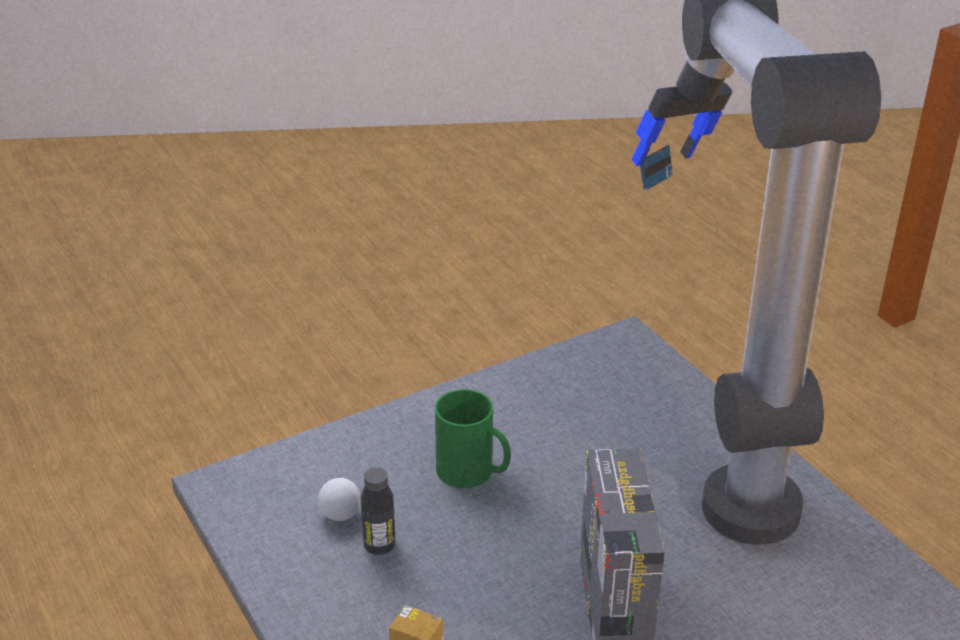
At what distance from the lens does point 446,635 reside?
62.26 inches

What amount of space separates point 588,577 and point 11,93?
305.6 centimetres

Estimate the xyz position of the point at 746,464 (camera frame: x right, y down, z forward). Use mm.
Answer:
(342, 185, 1671)

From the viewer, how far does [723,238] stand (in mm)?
3626

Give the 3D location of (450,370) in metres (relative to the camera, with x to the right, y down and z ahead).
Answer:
(-0.071, 0.121, 3.127)

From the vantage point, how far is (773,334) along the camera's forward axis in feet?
5.094

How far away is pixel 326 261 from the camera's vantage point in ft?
11.553

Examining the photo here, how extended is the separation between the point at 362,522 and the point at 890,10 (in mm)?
3078

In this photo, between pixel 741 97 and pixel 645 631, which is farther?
pixel 741 97

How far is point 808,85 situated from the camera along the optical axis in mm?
1373

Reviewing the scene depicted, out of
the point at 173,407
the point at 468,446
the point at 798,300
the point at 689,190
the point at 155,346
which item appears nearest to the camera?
the point at 798,300

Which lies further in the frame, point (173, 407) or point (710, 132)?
point (173, 407)

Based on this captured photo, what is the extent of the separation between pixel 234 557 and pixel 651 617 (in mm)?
549

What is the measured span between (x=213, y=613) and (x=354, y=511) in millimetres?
902

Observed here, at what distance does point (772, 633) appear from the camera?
1586mm

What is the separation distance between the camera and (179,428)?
2.946 m

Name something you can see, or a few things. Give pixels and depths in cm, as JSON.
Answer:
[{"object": "mug", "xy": [468, 442], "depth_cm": 174.9}, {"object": "ball", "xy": [339, 499], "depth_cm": 170.8}]

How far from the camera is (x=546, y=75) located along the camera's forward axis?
412.8cm
